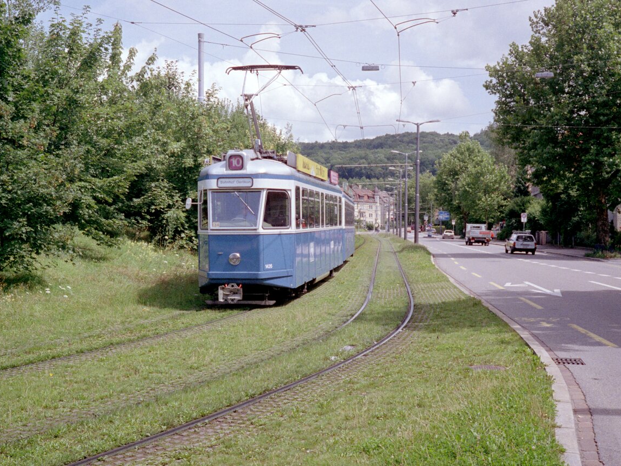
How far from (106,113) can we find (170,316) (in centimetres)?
982

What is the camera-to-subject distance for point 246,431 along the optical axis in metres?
5.91

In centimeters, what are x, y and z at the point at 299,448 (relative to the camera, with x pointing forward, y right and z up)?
(532, -9, -177)

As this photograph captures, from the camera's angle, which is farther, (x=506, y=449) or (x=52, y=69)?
(x=52, y=69)

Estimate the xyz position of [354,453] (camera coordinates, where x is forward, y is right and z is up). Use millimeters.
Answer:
(5035, 339, -1709)

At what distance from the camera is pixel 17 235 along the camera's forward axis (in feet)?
43.9

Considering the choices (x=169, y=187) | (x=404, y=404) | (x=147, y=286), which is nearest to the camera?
(x=404, y=404)

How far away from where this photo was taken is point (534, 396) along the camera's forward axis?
6.27 metres

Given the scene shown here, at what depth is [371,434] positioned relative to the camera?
5.48 metres

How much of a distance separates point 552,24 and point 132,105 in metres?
28.5

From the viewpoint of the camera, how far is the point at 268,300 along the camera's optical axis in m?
15.6

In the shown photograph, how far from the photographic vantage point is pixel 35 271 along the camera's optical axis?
51.3 feet

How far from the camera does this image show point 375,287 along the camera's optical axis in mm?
19325

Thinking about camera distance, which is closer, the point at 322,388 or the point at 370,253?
the point at 322,388

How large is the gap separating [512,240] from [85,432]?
4211 cm

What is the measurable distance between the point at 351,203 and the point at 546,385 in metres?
24.2

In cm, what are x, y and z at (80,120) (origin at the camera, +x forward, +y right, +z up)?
(1901, -675, 330)

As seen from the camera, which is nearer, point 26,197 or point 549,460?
point 549,460

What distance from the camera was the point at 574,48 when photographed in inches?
1463

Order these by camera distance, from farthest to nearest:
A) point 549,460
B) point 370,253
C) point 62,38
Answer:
point 370,253 → point 62,38 → point 549,460

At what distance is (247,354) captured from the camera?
373 inches

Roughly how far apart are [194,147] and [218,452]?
22684 millimetres

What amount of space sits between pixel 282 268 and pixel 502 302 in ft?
17.9
